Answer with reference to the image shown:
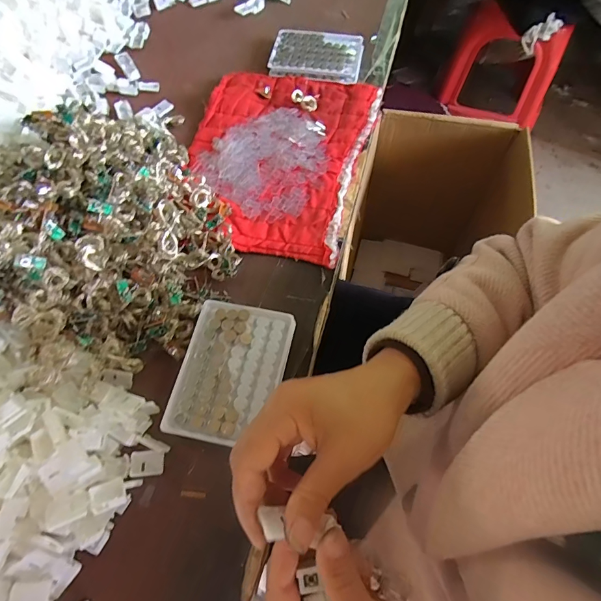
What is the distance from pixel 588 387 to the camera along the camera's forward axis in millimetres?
182

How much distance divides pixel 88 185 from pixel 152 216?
0.068 m

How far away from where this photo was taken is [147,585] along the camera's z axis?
31.3cm

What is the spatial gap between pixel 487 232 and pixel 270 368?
0.872 meters

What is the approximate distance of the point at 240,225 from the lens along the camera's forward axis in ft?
1.478

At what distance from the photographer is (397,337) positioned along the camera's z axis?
275 millimetres

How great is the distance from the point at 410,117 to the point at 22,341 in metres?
0.830

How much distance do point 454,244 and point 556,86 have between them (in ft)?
3.377

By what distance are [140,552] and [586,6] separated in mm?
1453

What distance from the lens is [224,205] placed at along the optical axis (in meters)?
0.457

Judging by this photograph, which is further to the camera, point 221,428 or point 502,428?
point 221,428

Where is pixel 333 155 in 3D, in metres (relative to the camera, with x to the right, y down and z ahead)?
(0.042, -0.185, 0.494)

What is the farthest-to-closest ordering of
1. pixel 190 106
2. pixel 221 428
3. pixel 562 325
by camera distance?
pixel 190 106
pixel 221 428
pixel 562 325

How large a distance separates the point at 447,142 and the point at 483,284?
2.208ft

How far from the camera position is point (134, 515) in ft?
1.083

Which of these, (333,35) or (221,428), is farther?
(333,35)

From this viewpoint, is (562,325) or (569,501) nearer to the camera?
(569,501)

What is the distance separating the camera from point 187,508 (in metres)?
0.333

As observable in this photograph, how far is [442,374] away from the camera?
26.5 centimetres

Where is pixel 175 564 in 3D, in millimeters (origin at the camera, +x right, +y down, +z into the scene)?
(-102, 217, 318)

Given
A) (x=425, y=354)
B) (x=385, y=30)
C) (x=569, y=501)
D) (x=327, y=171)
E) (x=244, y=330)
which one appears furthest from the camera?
(x=385, y=30)

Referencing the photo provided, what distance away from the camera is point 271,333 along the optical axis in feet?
1.241

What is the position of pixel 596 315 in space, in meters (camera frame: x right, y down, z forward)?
(0.148, 0.008, 0.194)
